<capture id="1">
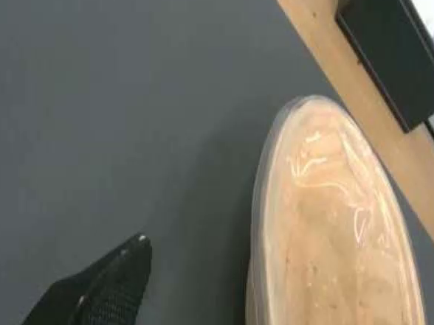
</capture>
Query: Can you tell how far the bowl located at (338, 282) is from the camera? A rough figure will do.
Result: approximately 242 mm
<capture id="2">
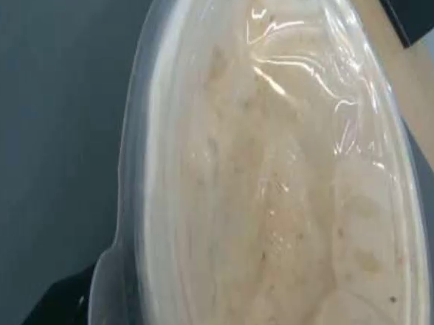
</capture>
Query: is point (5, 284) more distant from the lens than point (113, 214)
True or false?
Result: false
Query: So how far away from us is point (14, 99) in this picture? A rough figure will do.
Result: approximately 137 mm
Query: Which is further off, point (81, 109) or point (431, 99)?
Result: point (431, 99)
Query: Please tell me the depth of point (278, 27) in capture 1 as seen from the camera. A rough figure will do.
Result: approximately 400 mm
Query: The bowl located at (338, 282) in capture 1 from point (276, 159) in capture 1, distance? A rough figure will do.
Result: approximately 99 mm
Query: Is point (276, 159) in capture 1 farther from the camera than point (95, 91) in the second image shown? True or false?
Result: true
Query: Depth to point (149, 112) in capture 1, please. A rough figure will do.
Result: approximately 236 mm
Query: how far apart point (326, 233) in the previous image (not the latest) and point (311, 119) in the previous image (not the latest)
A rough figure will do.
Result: approximately 63 mm
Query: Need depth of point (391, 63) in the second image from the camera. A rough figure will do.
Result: approximately 433 mm
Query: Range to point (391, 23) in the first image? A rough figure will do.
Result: approximately 505 mm
